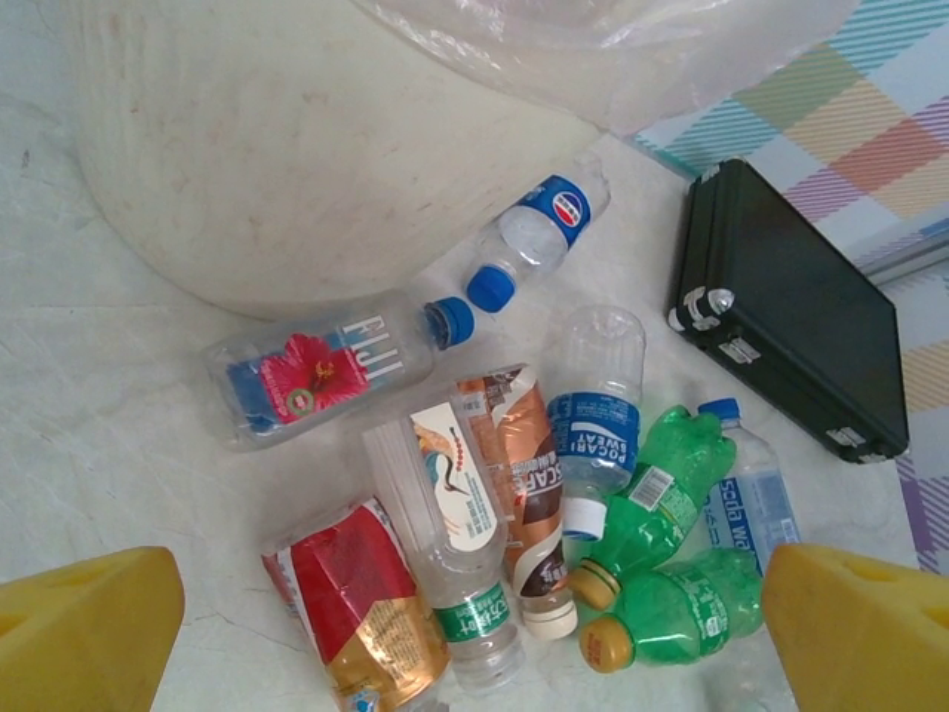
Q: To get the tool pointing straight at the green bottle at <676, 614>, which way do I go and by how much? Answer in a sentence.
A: Relative to where the gripper currently aims, the green bottle at <676, 614> lies 0.132 m to the right and 0.231 m down.
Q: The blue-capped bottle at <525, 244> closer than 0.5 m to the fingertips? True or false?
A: True
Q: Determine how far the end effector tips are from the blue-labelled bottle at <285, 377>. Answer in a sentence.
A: The separation between the fingertips and the blue-labelled bottle at <285, 377> measures 0.209 m.
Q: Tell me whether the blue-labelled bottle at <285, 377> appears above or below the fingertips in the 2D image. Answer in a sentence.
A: The blue-labelled bottle at <285, 377> appears above the fingertips in the 2D image.
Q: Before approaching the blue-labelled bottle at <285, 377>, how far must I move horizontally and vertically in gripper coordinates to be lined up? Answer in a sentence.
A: Move the gripper 0.087 m to the left and 0.059 m down.
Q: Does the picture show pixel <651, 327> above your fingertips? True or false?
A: True.
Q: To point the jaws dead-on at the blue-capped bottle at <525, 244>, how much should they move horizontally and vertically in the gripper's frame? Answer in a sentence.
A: It's 0.042 m to the right and 0.036 m down in the gripper's frame.
